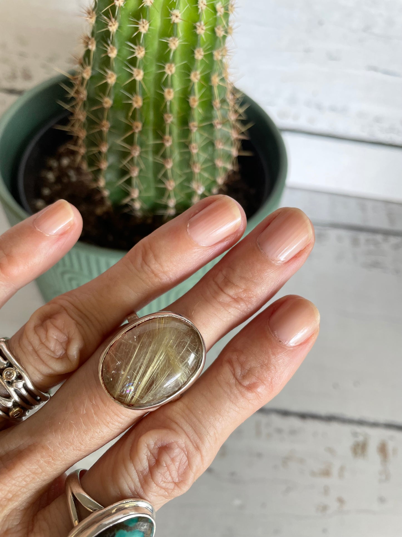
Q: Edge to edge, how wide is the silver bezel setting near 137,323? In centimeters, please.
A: 2.3
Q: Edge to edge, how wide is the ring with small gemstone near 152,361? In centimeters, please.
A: 2.2
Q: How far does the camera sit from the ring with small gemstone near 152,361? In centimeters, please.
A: 15.4
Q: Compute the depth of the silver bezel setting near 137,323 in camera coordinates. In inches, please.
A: 6.2
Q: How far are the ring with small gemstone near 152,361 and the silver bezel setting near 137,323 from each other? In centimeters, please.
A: 1.0
